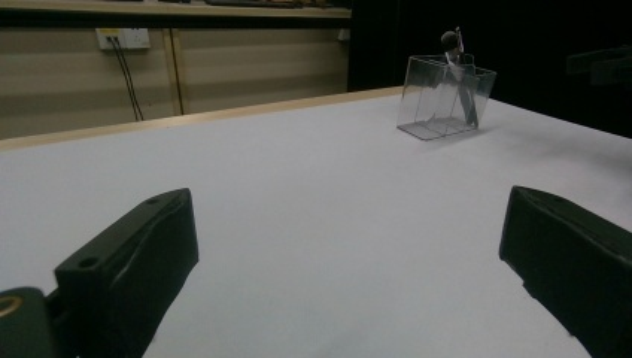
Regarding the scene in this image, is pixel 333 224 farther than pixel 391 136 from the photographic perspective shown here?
No

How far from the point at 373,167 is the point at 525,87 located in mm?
751

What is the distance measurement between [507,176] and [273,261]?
29.2cm

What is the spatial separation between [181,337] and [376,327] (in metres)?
0.111

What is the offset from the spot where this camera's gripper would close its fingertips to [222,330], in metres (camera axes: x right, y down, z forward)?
(-0.063, 0.078, 0.070)

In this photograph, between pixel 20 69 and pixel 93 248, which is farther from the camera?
pixel 20 69

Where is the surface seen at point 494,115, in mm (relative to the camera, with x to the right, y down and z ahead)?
(308, -111, 558)

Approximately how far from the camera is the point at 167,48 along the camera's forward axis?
1326 mm

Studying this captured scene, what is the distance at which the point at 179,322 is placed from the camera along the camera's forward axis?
18.5 centimetres

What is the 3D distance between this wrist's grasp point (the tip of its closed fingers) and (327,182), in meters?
0.217

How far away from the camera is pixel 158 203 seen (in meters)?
0.080

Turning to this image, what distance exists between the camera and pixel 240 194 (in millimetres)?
300

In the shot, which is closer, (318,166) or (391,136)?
(318,166)

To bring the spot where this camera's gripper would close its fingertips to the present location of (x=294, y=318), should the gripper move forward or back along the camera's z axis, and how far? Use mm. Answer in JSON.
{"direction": "forward", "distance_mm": 80}

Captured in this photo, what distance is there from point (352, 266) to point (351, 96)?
49.9 centimetres

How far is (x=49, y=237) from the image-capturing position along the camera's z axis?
23.6 centimetres

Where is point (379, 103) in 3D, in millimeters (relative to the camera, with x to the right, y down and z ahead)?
(111, -134, 571)

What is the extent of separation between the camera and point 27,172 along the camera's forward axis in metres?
0.307

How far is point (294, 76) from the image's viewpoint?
175.6cm

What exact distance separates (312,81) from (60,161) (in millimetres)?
1626

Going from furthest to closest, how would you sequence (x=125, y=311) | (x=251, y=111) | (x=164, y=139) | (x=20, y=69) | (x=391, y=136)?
(x=20, y=69)
(x=251, y=111)
(x=391, y=136)
(x=164, y=139)
(x=125, y=311)

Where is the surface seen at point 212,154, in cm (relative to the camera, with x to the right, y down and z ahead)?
(-11.8, -2.8, 36.6)

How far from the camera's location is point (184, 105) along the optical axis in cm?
147.5

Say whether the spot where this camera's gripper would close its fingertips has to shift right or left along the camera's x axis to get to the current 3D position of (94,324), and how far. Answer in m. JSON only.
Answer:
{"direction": "left", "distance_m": 0.049}

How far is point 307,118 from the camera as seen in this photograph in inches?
19.01

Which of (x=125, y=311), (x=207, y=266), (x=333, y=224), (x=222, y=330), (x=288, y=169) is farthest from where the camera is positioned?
(x=288, y=169)
